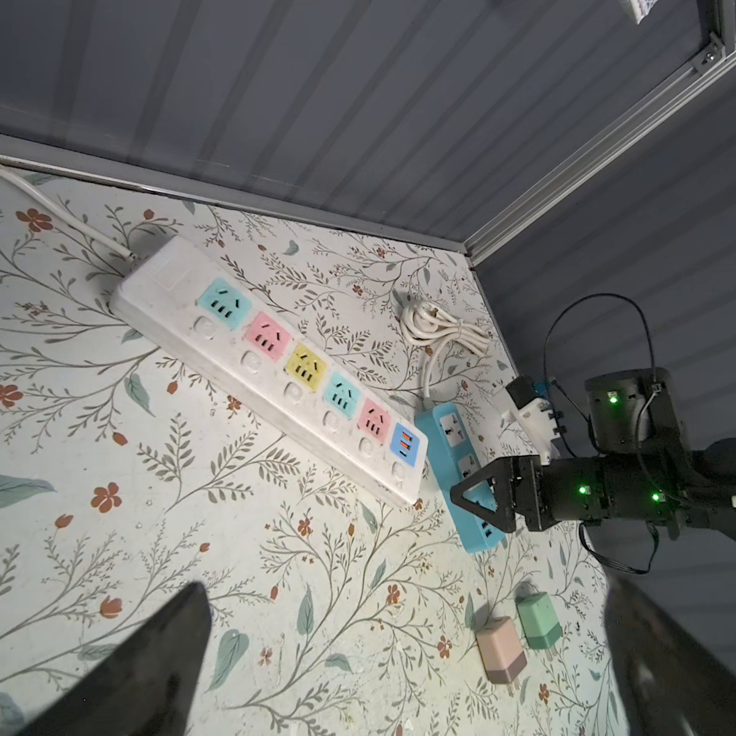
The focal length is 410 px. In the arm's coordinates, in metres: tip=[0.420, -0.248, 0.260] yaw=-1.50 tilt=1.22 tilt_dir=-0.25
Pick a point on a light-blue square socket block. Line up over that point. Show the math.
Light-blue square socket block: at (452, 458)
Spot straight below the gripper: (130, 664)
Gap right in the picture ~ 0.260 m
Gap up in the picture ~ 0.189 m
Picture right, in the arm's axes = (cos(yaw), sin(yaw)) = (cos(-1.50), sin(-1.50)) = (0.071, -0.997)
Picture up, in the arm's axes = (-sin(yaw), cos(yaw)) = (0.997, 0.071)
Move = gap right * picture right + gap up * picture up = 0.260 * (0.071, -0.997) + 0.189 * (0.997, 0.071) = (0.207, -0.246) m
Goal = tip + move = (0.420, -0.248) + (0.207, -0.246) = (0.627, -0.494) m
Distance to move = sqrt(0.207**2 + (-0.246)**2) = 0.322 m
Lined up before moving (within 0.02 m)? 0.322 >= 0.02, so no
